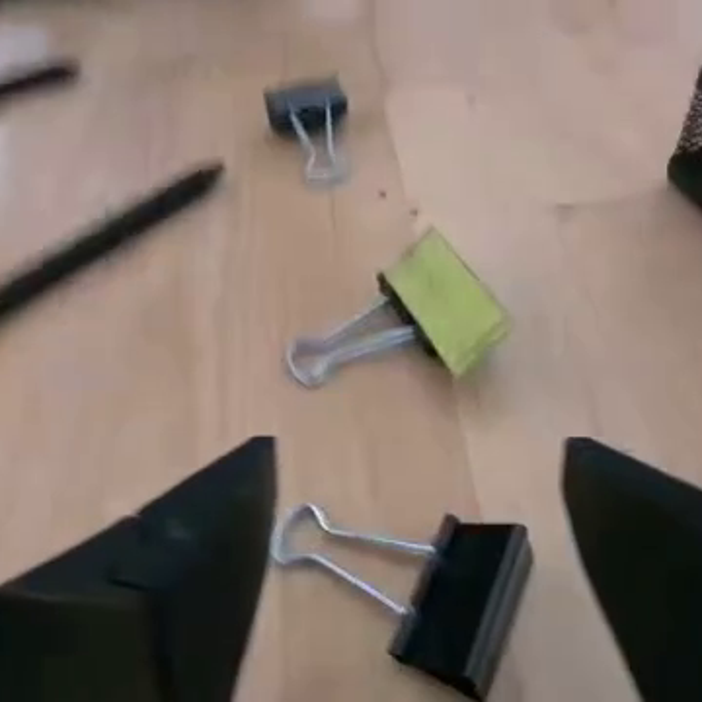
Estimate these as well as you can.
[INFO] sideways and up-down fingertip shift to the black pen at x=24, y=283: 0.123 metres to the left / 0.004 metres up
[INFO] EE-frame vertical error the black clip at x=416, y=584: 0.040 metres down
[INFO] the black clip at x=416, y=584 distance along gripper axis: 0.016 metres
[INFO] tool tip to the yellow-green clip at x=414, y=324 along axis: 0.078 metres
